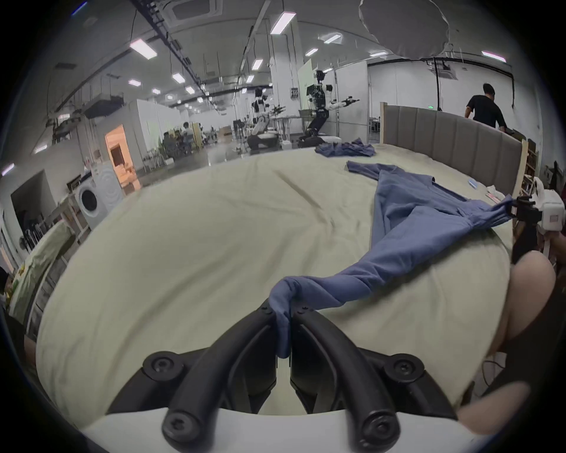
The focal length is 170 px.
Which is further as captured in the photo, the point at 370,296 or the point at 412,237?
the point at 412,237

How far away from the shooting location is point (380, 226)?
0.871 feet

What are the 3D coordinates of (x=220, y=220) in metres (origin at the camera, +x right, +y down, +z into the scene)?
(-0.136, -0.014, 0.348)

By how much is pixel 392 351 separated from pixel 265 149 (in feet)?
13.678

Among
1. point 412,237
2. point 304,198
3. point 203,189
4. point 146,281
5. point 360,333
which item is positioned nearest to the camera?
point 360,333

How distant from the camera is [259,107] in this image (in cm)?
325.1

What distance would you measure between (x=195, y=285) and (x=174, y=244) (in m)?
0.136

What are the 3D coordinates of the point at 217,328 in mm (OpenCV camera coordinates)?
(-74, 114, 157)

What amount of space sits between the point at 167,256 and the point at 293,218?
10.07 inches

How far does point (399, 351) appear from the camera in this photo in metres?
0.112

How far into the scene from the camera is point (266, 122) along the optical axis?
11.912 feet

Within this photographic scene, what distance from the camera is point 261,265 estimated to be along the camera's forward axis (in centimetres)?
23.2

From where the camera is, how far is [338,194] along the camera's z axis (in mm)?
400

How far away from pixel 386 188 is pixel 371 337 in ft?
1.094

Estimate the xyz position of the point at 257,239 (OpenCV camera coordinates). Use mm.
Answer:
(-44, 21, 282)

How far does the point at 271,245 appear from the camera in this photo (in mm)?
267

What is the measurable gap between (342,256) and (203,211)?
34.5 cm

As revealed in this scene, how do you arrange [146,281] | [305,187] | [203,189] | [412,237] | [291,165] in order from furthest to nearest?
[291,165] → [203,189] → [305,187] → [146,281] → [412,237]

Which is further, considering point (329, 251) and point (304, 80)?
point (304, 80)

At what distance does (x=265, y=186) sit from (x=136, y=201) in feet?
2.169

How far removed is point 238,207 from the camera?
39.0cm

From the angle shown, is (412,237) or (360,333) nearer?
(360,333)

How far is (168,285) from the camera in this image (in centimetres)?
20.9
